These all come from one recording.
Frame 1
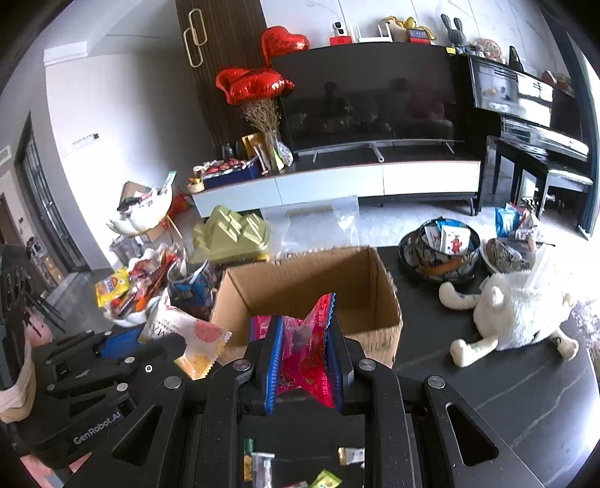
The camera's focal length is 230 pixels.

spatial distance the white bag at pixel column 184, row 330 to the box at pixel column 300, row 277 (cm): 23.3
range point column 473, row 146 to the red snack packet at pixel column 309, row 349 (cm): 168.0
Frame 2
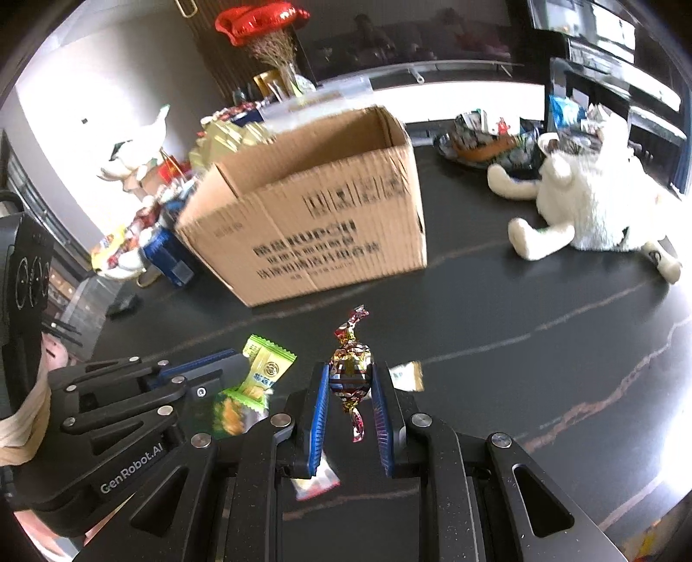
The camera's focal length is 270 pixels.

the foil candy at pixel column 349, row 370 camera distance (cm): 11.8
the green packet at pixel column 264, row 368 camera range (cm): 15.3
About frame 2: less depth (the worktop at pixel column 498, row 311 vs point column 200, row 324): worktop at pixel column 498, row 311
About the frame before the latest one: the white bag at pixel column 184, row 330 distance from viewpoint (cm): 15.3
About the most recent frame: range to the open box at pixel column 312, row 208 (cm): 21.4
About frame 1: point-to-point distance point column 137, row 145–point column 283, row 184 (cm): 200.5
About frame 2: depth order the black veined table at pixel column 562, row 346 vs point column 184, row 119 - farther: point column 184, row 119
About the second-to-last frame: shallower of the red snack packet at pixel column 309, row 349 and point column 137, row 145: red snack packet at pixel column 309, row 349
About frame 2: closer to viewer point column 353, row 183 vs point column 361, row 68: point column 353, row 183
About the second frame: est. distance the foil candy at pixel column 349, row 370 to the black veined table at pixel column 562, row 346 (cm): 22.3
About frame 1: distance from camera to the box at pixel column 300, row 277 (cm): 36.8
